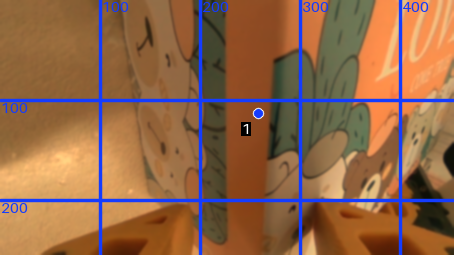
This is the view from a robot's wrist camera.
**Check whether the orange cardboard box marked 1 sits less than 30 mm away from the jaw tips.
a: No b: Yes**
a

